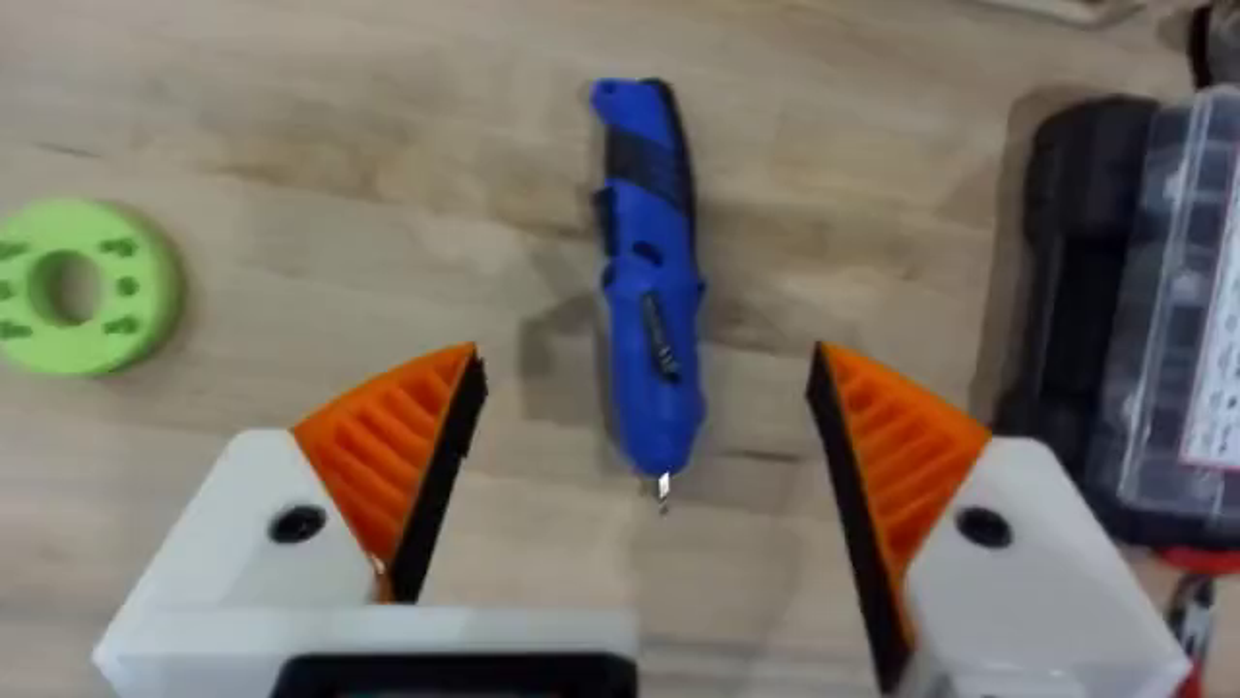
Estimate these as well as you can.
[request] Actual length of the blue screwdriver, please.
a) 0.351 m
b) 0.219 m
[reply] b
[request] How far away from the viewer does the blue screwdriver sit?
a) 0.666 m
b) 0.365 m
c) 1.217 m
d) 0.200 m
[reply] b
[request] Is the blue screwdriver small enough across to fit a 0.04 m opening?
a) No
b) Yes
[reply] a
